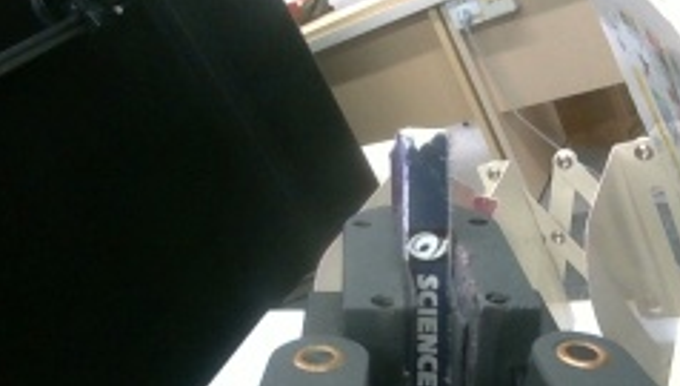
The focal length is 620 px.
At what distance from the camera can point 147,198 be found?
58.74 inches

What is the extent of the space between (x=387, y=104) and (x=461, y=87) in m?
0.245

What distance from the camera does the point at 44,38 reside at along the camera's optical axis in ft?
4.416

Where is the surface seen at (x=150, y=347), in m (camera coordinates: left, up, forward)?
(0.443, -0.362, 1.453)

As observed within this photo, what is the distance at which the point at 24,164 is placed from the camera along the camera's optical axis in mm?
1296

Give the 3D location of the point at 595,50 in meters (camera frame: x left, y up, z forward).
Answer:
(-0.617, 0.344, 1.487)

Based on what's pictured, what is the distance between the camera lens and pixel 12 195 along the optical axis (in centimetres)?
127.1

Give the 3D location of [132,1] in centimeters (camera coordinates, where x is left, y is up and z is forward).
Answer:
(48.2, 44.6, 148.1)

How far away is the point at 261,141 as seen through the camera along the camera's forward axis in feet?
5.359

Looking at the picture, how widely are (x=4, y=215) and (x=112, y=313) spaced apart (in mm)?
310

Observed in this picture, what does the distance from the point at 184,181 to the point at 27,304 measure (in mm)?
465

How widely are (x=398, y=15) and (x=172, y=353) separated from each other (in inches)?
40.82

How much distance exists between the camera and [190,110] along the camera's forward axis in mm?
1594

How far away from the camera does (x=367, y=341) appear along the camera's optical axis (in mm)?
79

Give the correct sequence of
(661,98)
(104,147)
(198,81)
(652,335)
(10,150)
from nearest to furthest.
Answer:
(661,98), (652,335), (10,150), (104,147), (198,81)

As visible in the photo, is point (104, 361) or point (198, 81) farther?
point (198, 81)

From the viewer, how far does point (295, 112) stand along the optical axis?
1.585 metres

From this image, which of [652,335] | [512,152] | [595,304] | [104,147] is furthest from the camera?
[512,152]

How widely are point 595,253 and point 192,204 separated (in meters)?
1.371

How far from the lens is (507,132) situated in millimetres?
1752

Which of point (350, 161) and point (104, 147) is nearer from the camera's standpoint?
point (104, 147)

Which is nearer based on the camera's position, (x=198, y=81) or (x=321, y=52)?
(x=198, y=81)

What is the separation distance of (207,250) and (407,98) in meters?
0.717
